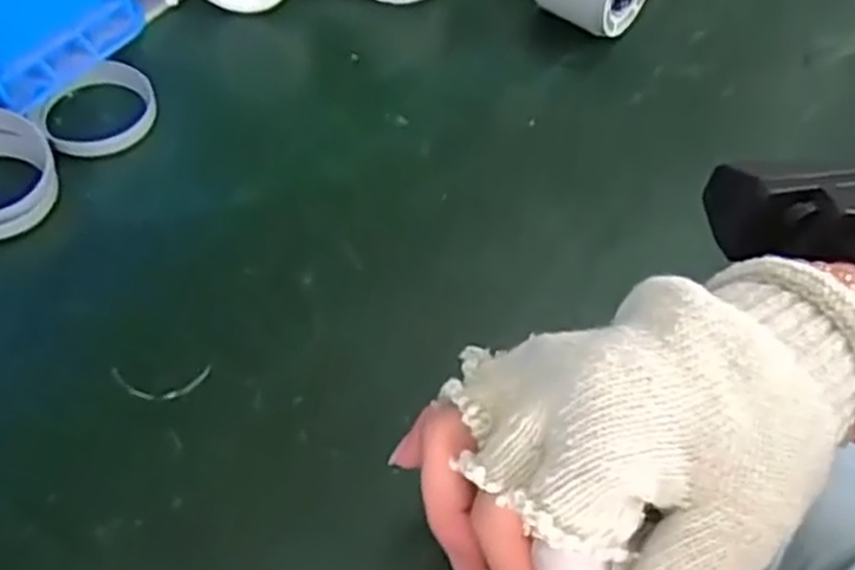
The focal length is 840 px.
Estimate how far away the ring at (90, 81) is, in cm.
43.3
